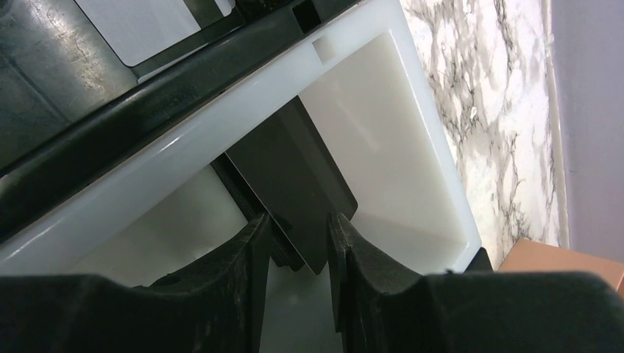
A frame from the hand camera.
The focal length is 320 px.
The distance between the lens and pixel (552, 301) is 1.3 in.
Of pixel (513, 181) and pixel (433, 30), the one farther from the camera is pixel (513, 181).
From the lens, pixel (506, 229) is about 13.1 in away.
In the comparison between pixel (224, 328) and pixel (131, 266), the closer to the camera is pixel (224, 328).
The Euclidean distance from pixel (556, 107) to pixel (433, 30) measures 9.4 in.
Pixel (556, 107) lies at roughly 14.4 in from the camera.
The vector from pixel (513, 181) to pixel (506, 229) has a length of 2.0 in.
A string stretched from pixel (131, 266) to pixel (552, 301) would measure 5.9 in.
